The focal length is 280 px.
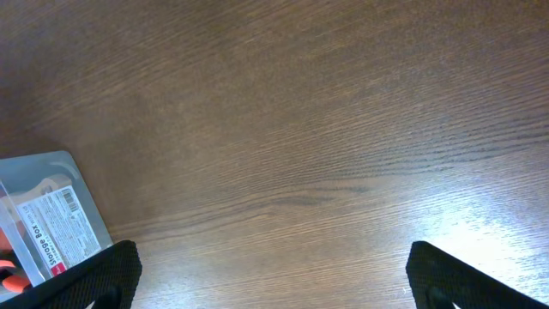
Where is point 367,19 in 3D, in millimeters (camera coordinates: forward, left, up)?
(236, -81, 114)

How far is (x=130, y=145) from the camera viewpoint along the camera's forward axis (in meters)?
0.310

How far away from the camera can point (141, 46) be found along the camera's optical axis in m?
0.281

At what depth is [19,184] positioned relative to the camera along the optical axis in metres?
0.257

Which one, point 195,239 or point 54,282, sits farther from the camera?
point 195,239

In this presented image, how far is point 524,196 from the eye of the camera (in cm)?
24.3

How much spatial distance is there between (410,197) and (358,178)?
0.051m

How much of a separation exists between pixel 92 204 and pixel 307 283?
267 millimetres

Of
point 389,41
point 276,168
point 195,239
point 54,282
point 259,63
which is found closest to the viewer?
point 54,282

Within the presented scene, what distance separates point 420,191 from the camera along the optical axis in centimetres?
25.9

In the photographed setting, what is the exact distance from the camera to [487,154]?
241 mm

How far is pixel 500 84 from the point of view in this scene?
228 mm

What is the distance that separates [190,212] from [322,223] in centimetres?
14.7

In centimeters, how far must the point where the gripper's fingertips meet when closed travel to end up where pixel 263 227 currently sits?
21.1

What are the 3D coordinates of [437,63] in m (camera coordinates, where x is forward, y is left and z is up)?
(0.233, -0.140, 0.076)

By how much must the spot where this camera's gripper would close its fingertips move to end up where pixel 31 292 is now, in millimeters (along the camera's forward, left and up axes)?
(-34, 53, 4)

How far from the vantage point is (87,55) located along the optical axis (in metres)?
0.295

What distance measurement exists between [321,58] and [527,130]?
184mm

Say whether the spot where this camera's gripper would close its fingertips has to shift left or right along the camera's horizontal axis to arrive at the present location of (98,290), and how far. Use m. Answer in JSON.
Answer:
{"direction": "left", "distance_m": 0.046}

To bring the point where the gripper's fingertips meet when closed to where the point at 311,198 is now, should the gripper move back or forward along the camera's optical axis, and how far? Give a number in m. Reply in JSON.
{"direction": "forward", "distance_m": 0.187}

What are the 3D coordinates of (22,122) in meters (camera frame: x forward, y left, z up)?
(0.332, 0.301, 0.037)

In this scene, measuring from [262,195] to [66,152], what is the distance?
0.240 meters

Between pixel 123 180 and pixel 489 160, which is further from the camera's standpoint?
pixel 123 180

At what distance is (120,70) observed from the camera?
29.2 cm

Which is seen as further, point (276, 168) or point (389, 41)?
point (276, 168)

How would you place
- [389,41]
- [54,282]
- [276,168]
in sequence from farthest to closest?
[276,168], [389,41], [54,282]

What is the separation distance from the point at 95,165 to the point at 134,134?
6.9cm
